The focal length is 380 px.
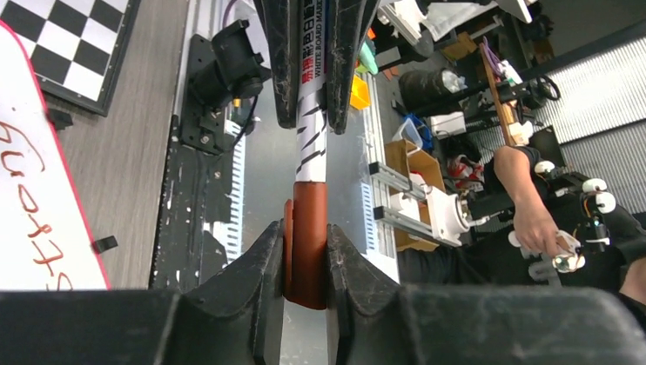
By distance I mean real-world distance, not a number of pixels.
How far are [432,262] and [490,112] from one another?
9.905 ft

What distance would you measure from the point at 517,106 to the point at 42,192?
357.1cm

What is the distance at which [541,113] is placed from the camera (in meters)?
3.416

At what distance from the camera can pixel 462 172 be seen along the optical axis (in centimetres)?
368.7

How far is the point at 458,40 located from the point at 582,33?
56.87 inches

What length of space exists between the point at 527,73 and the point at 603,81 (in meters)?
0.579

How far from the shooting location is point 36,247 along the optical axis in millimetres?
281

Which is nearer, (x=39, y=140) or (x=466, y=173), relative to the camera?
(x=39, y=140)

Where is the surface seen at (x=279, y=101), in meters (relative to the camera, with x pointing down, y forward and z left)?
(-0.027, 0.124, 0.015)

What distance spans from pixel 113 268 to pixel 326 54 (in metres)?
0.396

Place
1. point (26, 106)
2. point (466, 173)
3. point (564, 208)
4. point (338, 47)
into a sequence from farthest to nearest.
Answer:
point (466, 173) → point (564, 208) → point (26, 106) → point (338, 47)

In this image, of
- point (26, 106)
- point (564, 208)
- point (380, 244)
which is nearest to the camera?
point (26, 106)

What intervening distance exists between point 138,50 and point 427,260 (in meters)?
0.934

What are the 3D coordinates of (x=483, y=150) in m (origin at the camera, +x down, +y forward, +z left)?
(-0.323, 3.873, -1.627)

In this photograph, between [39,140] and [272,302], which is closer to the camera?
[272,302]

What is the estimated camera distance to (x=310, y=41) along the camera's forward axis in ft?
0.389

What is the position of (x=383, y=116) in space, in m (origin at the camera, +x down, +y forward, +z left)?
(-0.544, 3.134, -0.497)

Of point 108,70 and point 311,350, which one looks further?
point 311,350

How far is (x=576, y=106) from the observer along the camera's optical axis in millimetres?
3247

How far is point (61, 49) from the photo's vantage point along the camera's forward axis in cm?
40.8

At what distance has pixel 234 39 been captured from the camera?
473 millimetres

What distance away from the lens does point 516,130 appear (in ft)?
8.998

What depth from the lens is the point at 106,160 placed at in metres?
0.435
